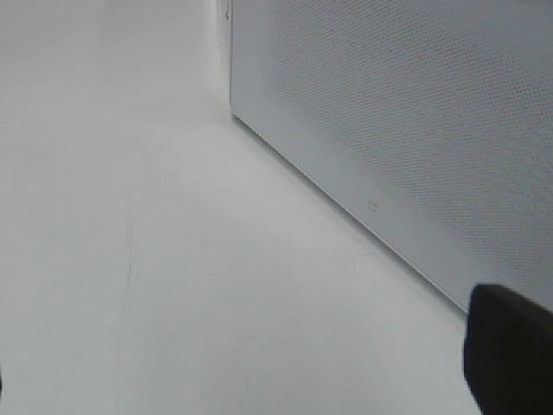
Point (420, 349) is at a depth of 414 mm.
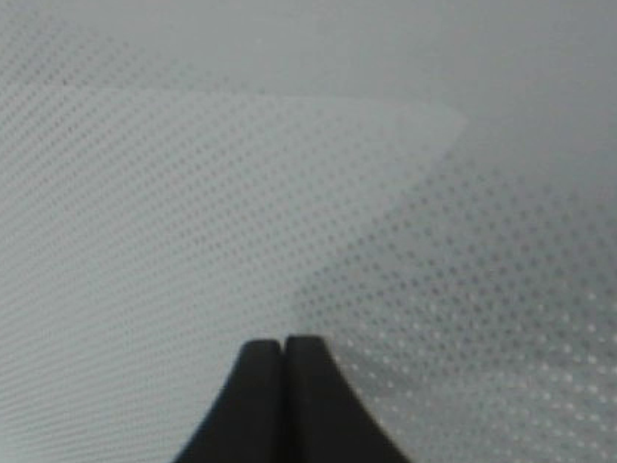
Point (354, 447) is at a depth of 85 mm.
